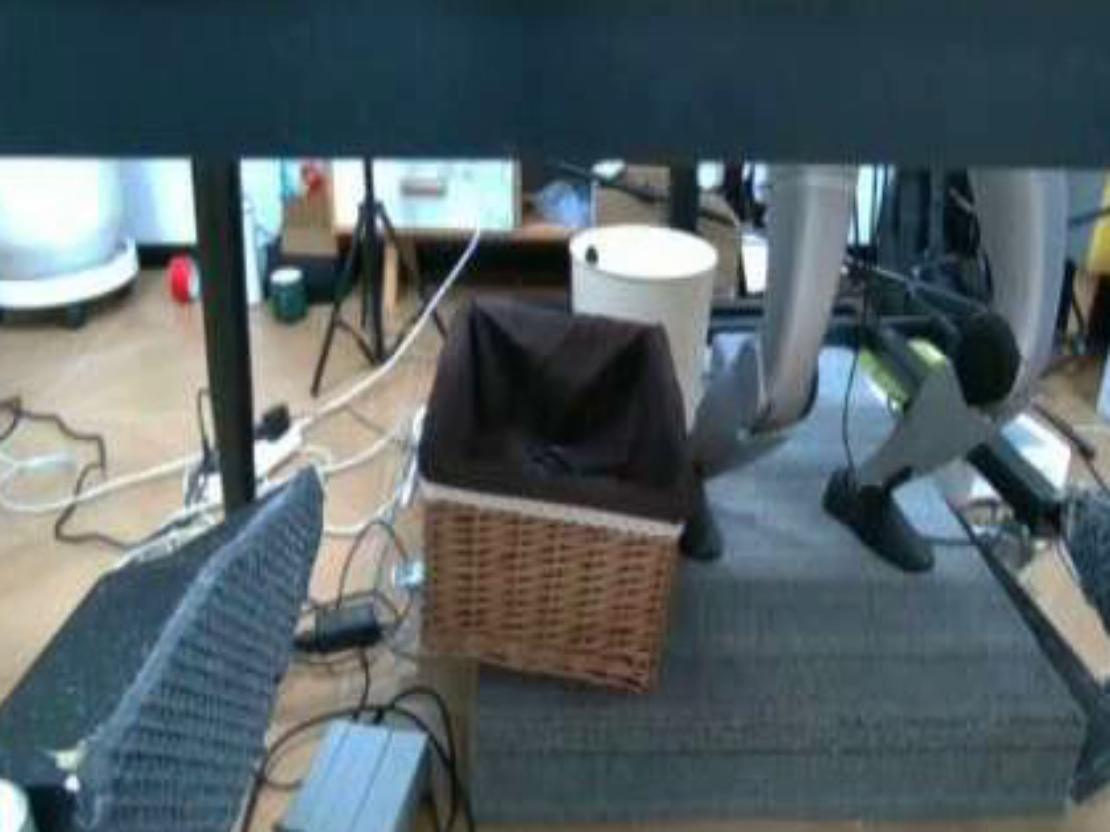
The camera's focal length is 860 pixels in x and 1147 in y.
Question: length the wicker basket please
Report lengths in cm. Leave out the unit.
Answer: 28.6

Question: How far away from the viewer does the wicker basket sit in cm? Leave out the unit.
Answer: 102.7

